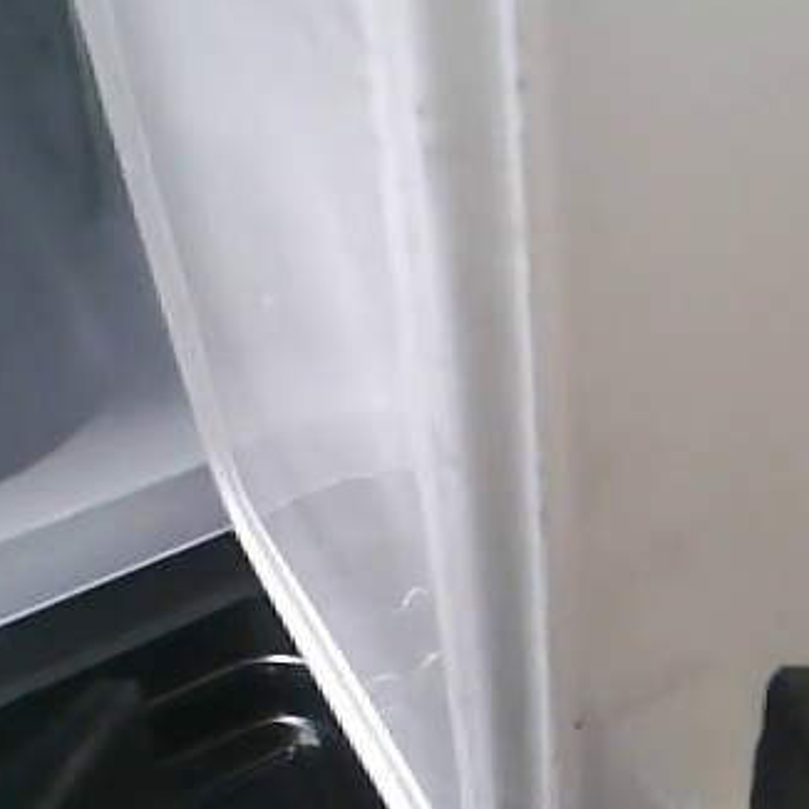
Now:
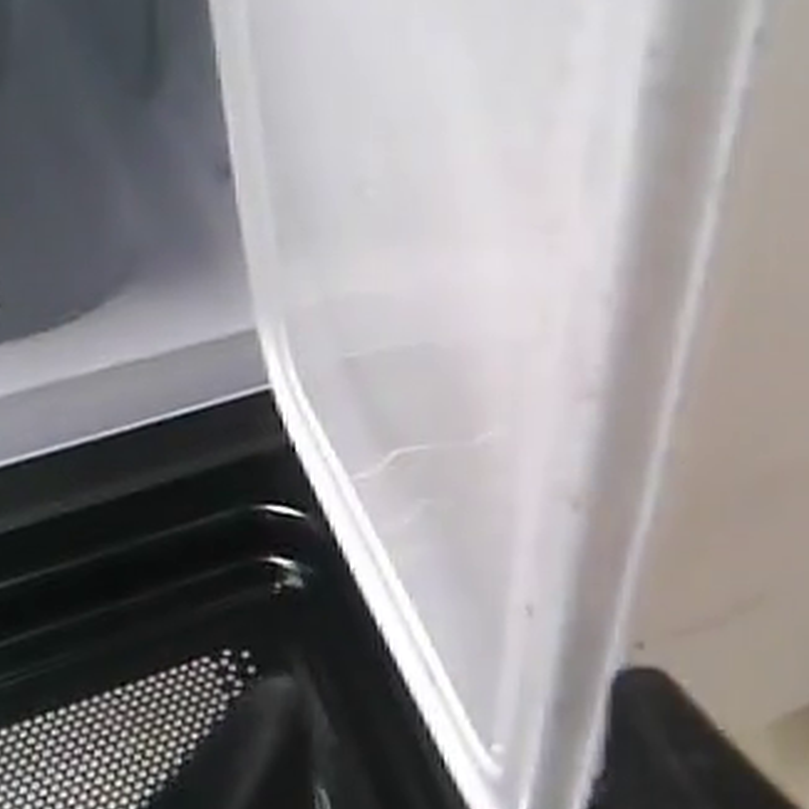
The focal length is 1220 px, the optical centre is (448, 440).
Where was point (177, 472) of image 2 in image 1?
[161, 627]
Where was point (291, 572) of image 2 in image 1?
[304, 730]
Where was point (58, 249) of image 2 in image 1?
[17, 388]
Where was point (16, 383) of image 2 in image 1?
out of view
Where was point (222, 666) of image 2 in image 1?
out of view
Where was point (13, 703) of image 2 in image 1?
out of view
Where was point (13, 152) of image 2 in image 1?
out of view
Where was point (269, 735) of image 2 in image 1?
on the gripper
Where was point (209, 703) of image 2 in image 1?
out of view
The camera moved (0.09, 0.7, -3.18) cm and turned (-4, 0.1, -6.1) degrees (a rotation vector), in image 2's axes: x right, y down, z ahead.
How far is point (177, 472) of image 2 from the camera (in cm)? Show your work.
In image 1: (161, 627)
Lens distortion: small
Without the rotation = (161, 627) rotated by (4, -0.1, 6.1) degrees = (147, 509)
Shift in y = 509 - 472 = 37 px
Pixels from centre = 509 - 440 = 69 px
Depth = (focal length × move down - pixels from centre × move ahead) / shift = (1220 × 0.7 - 69 × (-3.18)) / 37 = (854 - (-219.42)) / 37 = 1073.42 / 37 = 29.0 cm
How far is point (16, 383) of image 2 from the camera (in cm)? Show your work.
In image 1: out of view, so can't triangulate
Depth ≈ 30.3 cm
